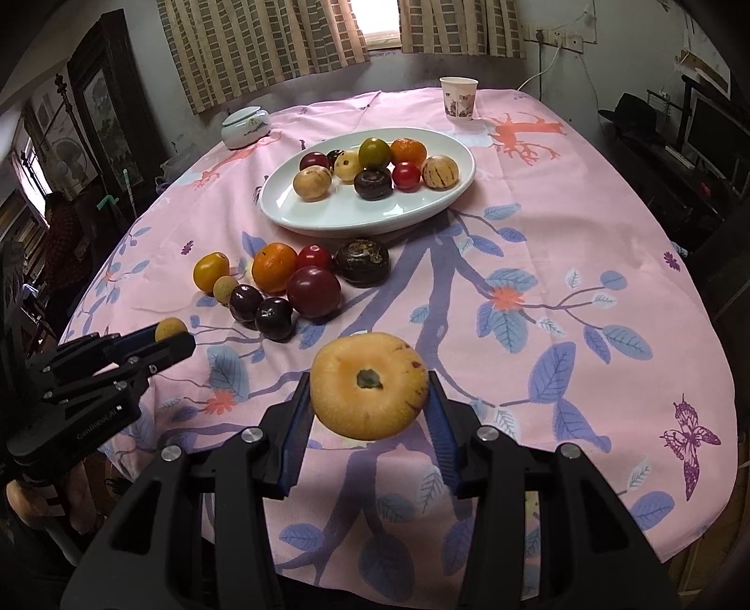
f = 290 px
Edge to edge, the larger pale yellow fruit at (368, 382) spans 4.3 centimetres.
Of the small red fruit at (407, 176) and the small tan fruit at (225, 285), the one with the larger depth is the small red fruit.
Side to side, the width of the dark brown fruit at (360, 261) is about 4.5 centimetres.
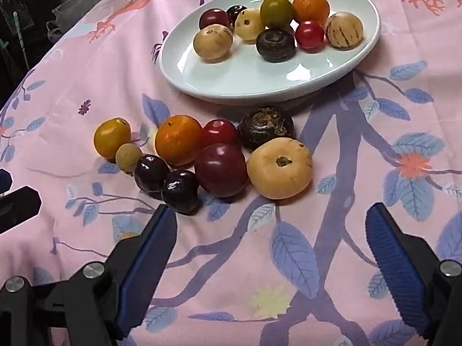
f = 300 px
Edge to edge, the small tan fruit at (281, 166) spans 4.5 centimetres.
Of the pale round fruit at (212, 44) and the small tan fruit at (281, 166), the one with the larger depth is the pale round fruit.
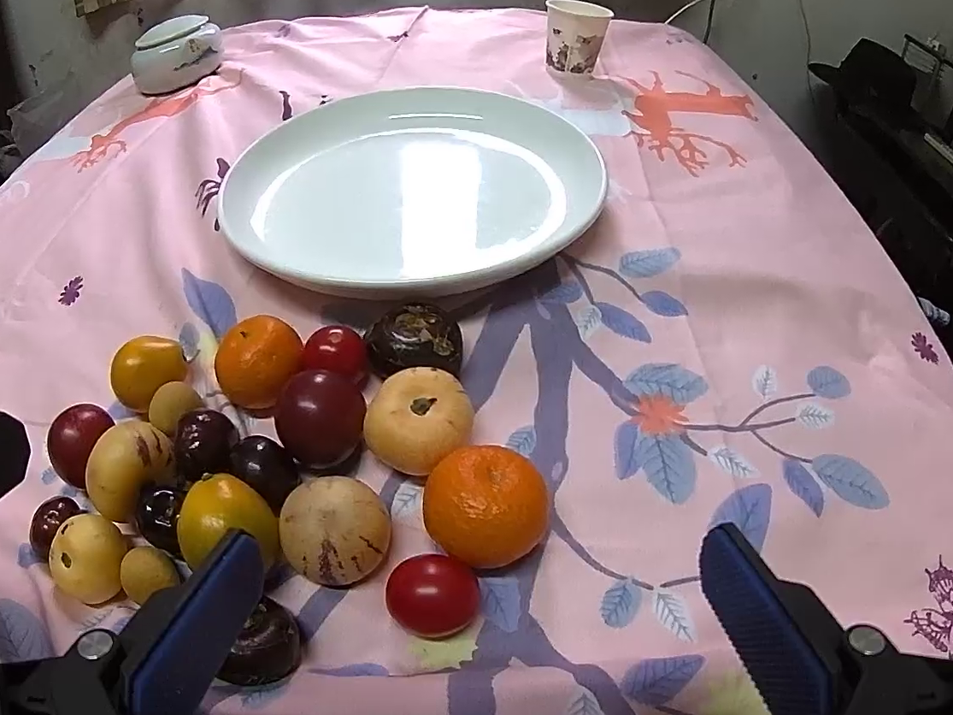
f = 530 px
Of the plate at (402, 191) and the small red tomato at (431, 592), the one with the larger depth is the plate.
